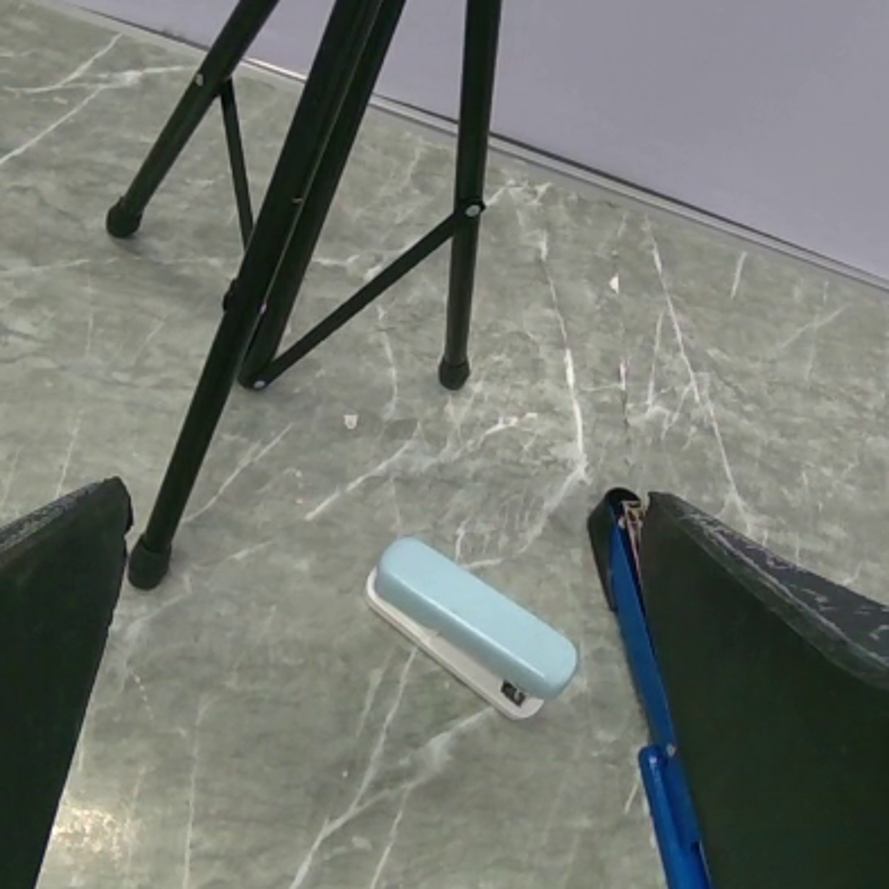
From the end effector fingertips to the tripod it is 19 centimeters.
